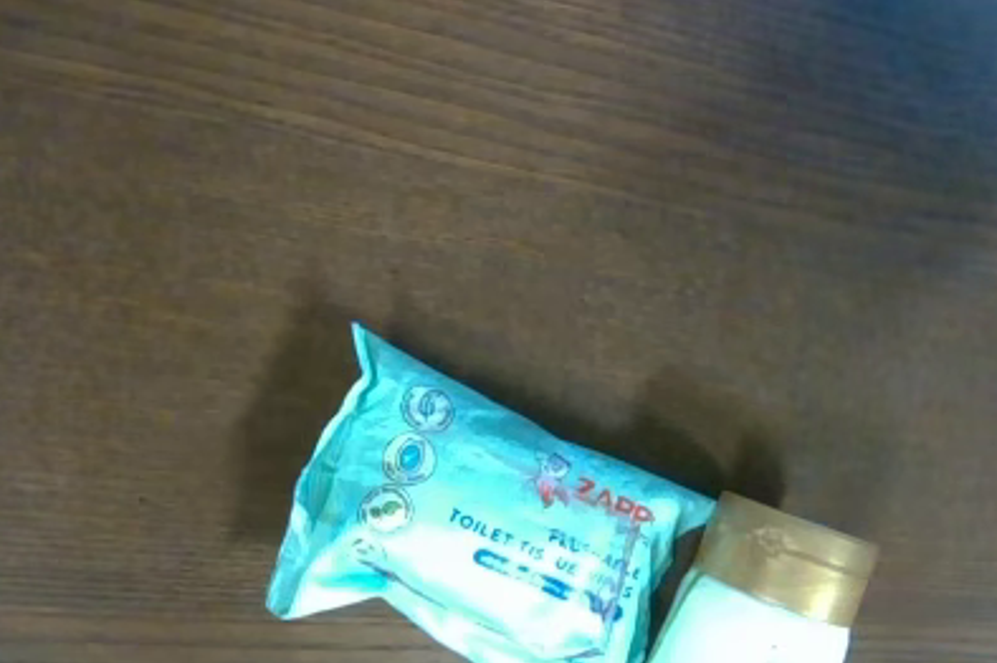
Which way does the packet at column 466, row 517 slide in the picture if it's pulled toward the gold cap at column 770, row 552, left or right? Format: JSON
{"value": "right"}
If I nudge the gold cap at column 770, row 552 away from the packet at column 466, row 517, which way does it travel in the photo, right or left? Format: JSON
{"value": "right"}
